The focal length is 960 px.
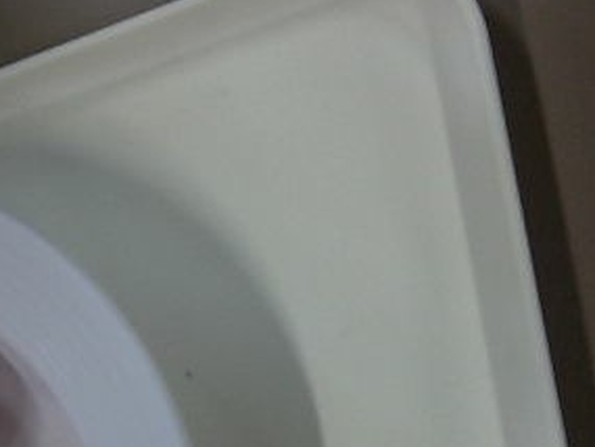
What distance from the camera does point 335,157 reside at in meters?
0.25

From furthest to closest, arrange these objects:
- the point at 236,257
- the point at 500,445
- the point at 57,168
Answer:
1. the point at 57,168
2. the point at 236,257
3. the point at 500,445

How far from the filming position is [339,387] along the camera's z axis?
24.0cm

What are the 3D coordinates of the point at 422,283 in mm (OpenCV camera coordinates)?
(30, 14, 235)

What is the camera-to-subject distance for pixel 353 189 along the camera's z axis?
0.24m

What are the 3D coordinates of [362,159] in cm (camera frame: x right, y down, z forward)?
(1.6, -1.6, 24.3)

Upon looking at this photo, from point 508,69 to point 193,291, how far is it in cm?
9.7

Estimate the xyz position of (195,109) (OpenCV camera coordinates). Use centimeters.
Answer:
(-2.8, -3.0, 26.2)

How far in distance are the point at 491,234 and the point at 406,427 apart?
50 millimetres

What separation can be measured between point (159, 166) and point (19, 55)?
6.1cm

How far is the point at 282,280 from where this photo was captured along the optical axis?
0.25m

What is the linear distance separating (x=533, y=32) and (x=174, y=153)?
9.6 centimetres

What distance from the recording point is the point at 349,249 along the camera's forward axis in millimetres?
242

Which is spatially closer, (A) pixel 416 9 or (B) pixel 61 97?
(A) pixel 416 9

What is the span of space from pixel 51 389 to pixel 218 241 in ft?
0.19

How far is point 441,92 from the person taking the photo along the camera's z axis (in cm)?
23.8

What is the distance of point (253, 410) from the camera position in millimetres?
247

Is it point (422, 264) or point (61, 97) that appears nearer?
point (422, 264)

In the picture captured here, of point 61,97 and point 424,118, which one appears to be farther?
point 61,97

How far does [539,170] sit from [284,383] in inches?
3.17

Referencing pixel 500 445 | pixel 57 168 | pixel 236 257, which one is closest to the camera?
pixel 500 445

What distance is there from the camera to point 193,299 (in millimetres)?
257

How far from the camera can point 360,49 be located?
247 mm
